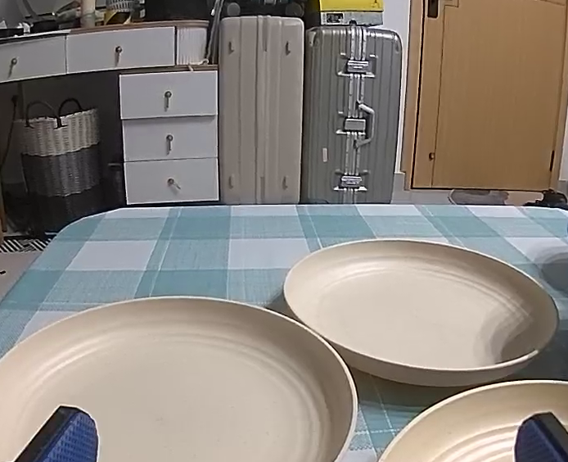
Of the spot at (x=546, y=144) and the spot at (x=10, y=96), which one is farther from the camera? the spot at (x=546, y=144)
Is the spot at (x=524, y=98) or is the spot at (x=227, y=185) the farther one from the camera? the spot at (x=524, y=98)
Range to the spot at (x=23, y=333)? roughly 1.2ft
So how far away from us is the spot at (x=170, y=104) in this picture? roughly 6.3ft
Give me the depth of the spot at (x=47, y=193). roughly 6.5ft
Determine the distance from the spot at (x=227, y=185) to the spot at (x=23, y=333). roughly 5.6ft
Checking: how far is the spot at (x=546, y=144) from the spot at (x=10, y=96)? roughly 9.7ft
